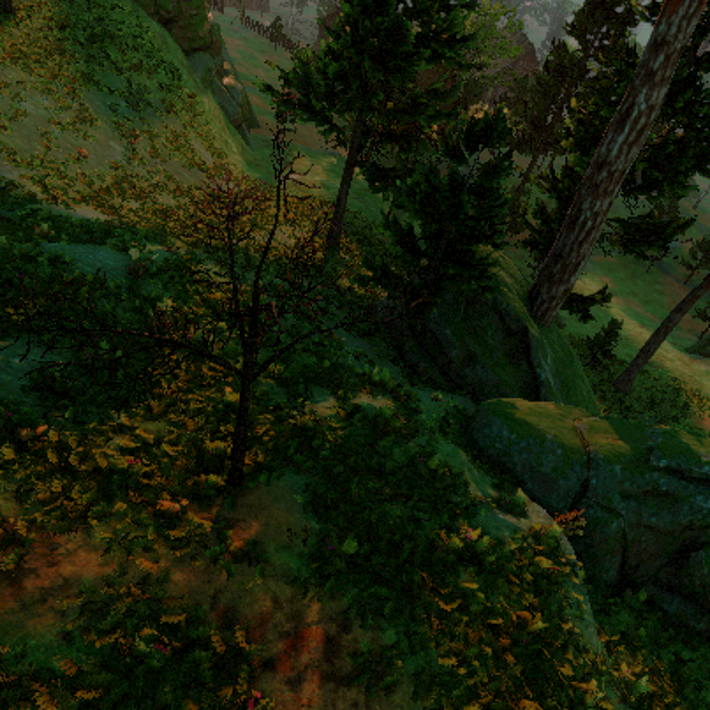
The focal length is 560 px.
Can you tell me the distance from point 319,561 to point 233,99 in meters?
39.8

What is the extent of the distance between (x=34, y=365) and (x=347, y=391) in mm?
6243

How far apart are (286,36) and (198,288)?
68605 millimetres

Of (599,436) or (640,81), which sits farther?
(640,81)

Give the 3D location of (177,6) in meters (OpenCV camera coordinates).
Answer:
(-10.31, -20.32, 36.13)

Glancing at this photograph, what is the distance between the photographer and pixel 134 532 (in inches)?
298

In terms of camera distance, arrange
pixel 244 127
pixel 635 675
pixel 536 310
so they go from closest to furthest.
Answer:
pixel 635 675 < pixel 536 310 < pixel 244 127

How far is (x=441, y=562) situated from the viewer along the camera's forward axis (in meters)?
9.00

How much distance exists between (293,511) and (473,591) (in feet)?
10.5

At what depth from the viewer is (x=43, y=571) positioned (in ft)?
22.3

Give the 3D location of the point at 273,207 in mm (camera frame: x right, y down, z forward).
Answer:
(-4597, -8458, 34307)

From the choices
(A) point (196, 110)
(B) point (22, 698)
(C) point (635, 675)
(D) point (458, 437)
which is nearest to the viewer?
(B) point (22, 698)

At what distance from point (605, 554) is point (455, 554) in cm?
597

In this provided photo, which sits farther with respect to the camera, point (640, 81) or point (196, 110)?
point (196, 110)

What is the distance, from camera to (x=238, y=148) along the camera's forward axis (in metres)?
40.4

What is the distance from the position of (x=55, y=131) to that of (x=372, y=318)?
48.6 ft

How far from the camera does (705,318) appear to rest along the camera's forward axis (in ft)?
151

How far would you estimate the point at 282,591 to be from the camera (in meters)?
7.54

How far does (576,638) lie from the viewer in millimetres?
9196

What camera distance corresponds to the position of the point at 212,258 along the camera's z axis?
19123mm

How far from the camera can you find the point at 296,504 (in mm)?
8875

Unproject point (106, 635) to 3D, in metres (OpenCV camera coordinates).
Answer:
(-2.90, 3.31, 6.56)

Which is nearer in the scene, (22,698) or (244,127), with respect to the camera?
(22,698)
